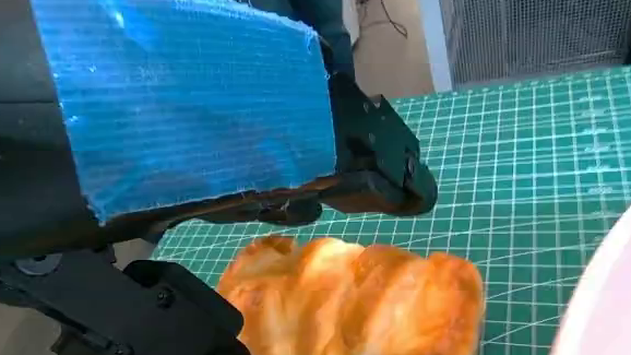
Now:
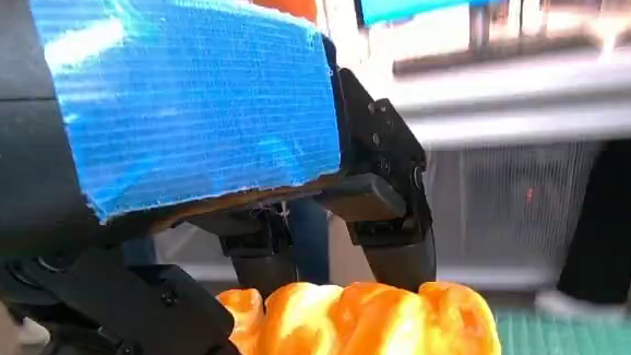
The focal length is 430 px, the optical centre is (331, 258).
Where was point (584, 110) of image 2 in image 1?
out of view
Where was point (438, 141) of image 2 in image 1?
out of view
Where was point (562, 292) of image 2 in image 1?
hidden
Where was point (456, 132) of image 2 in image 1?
out of view
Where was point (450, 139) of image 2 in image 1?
out of view
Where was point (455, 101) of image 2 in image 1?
out of view
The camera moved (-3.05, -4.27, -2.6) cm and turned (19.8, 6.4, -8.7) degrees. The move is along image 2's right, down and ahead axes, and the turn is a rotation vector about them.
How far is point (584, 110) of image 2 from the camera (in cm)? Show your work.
Match in image 1: out of view, so can't triangulate
Depth by eye ≈ 74.8 cm
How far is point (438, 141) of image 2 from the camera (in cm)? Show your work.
Match in image 1: out of view, so can't triangulate
Depth by eye ≈ 86.0 cm
